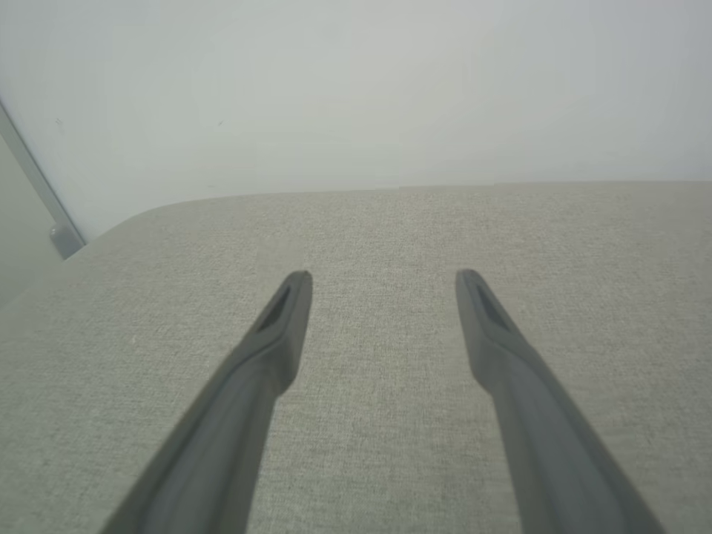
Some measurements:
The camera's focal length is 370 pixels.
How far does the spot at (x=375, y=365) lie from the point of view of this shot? About 8.4 inches from the camera.
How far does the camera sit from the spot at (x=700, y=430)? 6.0 inches.
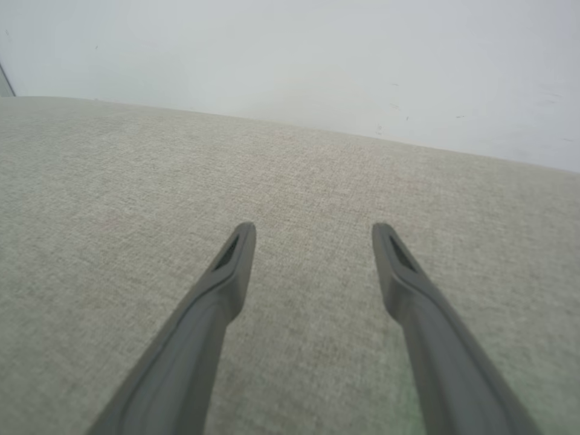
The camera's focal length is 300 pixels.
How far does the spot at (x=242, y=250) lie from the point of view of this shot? About 3.8 inches from the camera.
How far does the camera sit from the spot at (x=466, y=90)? 14.9 inches.
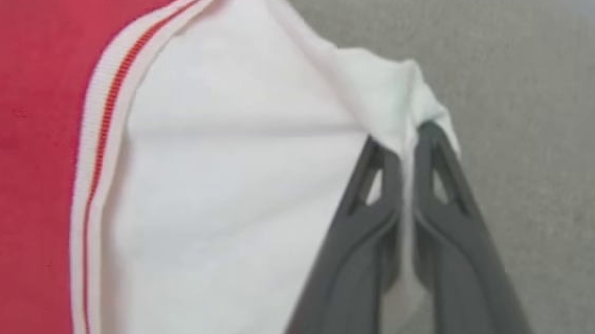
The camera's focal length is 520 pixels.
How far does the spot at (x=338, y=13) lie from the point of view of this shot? About 11.8 inches from the camera.
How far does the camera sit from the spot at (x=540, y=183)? 10.5 inches.
